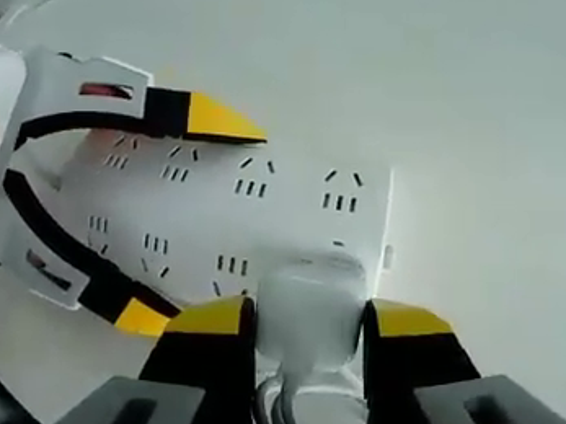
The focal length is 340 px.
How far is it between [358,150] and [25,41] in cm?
40.9

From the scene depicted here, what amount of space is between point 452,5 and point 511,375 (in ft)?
0.84

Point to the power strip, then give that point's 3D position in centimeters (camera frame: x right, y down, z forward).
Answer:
(225, 216), at (-2.9, 0.2, 17.3)

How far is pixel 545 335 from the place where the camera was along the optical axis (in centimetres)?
15.0

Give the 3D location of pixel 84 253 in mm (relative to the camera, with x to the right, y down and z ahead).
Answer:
(-98, 23, 151)

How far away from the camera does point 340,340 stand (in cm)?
10.8

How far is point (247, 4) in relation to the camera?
9.26 inches

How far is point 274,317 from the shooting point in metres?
0.11

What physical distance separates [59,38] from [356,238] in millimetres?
354

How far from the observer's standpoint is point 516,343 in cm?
15.4

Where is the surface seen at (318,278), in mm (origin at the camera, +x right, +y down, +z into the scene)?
(11, 21, 110)

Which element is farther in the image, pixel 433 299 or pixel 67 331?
pixel 67 331

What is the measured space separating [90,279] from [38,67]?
103mm

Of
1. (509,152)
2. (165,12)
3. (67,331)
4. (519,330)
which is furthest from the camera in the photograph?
(165,12)

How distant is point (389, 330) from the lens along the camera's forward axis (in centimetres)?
9.4

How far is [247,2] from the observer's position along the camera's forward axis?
0.23 metres

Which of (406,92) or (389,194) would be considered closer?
(389,194)

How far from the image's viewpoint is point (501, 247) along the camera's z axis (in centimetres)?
16.7

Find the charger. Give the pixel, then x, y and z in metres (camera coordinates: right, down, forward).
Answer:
[310,302], at (0.008, 0.029, 0.108)
